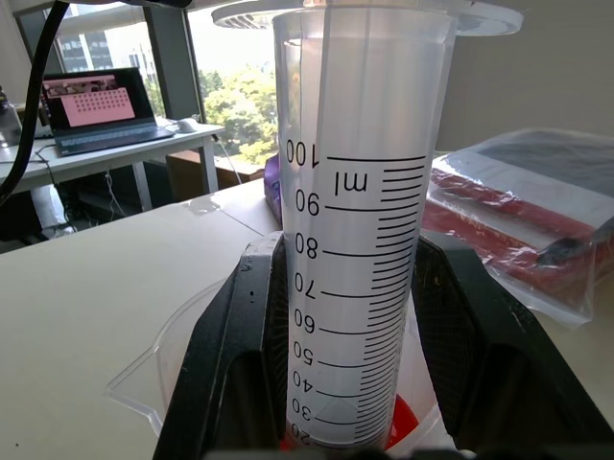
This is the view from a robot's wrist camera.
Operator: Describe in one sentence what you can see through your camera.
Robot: Black gripper fingers are around a clear syringe-like tube with upside-down ml markings above a white table, with a clear container below it, a plastic-wrapped package to the right, and a laptop on a desk by the windows.
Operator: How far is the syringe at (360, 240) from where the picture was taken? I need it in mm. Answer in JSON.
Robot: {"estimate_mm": 77}
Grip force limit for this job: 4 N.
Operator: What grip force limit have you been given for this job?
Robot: 4 N
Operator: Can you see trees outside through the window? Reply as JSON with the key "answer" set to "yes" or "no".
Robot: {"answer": "yes"}
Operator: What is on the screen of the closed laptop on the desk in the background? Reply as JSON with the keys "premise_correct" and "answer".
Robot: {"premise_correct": false, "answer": "The laptop is open, not closed, and its screen shows a pink display with what looks like a calendar."}
